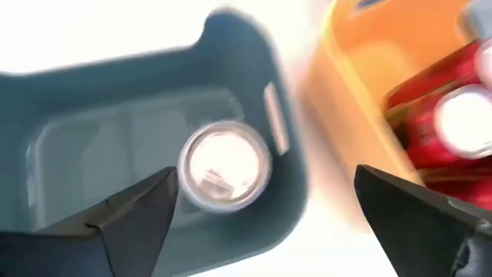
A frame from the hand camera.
1. How far does the arm still need to advance before the fingertips are even with the orange bin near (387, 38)?
about 25.2 centimetres
2. I need the distance between the fingertips and the red can near (448, 124).
about 16.7 centimetres
3. Are my fingertips within 2.9 centimetres of the silver soda can near (224, 161)?
no
4. Is the orange bin sitting left or right of the fingertips?
right
5. Robot, how far up or down in your own frame do you need to shift to line up with the orange bin?
6.4 centimetres up
